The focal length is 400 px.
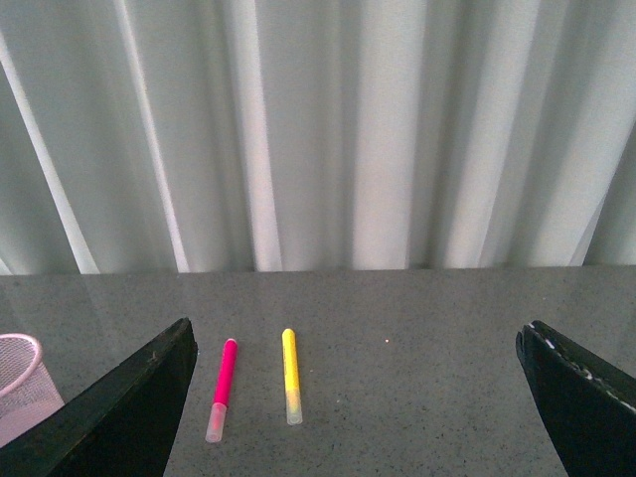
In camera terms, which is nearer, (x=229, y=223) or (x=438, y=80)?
(x=438, y=80)

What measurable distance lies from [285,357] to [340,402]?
87 mm

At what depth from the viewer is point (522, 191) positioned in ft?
2.09

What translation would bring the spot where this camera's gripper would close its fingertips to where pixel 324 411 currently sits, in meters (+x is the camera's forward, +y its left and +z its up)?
(0.315, 0.002, -0.155)

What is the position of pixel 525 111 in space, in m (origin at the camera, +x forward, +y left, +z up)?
(0.546, -0.287, 0.183)

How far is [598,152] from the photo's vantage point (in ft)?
1.82

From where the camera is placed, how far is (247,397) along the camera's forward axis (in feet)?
1.42

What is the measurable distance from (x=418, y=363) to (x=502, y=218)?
11.78 inches

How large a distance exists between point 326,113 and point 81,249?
0.44 meters

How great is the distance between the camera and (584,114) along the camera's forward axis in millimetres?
542

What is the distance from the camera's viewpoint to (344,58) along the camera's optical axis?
526mm

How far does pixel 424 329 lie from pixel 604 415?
0.47 metres

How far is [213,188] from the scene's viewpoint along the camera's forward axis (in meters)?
0.61

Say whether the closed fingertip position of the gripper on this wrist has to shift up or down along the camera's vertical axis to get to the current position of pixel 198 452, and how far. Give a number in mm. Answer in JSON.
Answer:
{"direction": "down", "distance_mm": 179}

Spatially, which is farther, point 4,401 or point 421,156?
point 421,156

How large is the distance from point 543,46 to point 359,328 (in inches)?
17.24

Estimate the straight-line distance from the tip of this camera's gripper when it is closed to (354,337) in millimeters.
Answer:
425

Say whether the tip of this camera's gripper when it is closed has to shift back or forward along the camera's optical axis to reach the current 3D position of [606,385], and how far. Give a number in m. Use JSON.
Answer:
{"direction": "back", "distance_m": 0.028}

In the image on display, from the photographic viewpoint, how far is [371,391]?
438 mm

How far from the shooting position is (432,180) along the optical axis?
24.79 inches

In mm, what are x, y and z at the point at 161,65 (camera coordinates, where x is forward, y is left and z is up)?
(495, 198, 225)

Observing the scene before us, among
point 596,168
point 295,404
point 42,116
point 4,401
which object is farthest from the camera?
point 596,168

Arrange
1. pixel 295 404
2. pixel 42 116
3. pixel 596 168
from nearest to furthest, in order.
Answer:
pixel 295 404 → pixel 42 116 → pixel 596 168

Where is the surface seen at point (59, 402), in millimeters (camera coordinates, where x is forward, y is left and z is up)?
(390, 258, -159)

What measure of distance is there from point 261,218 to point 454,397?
0.36 meters

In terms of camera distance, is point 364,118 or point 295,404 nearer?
point 295,404

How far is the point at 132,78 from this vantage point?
505 mm
